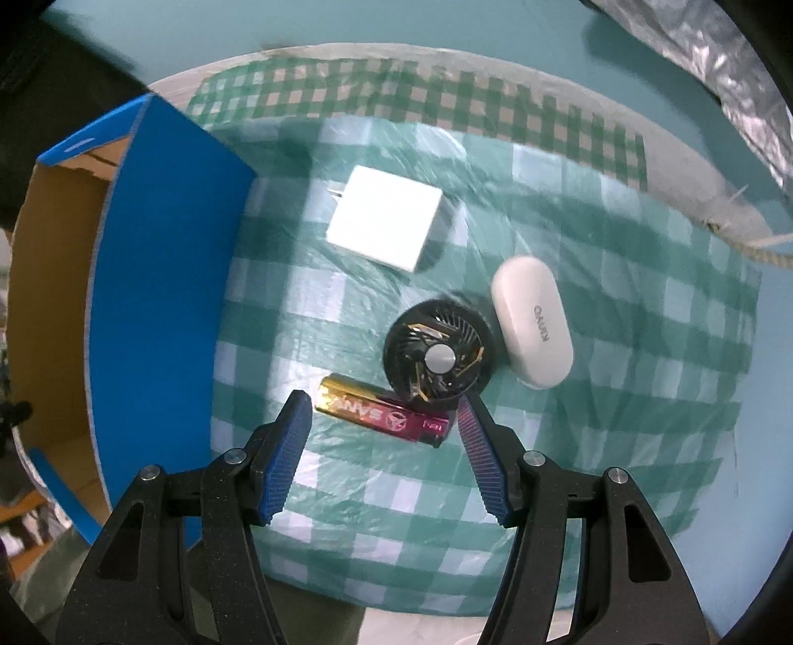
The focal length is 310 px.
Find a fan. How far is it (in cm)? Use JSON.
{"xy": [439, 357], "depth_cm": 15.0}
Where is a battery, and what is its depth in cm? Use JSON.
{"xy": [384, 415], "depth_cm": 17.1}
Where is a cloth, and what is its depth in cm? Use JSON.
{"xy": [620, 397], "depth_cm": 16.1}
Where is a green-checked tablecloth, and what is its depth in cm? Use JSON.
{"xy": [620, 447], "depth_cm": 16.1}
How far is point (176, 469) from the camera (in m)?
0.154
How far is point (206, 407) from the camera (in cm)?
19.1
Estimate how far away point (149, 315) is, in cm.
12.5
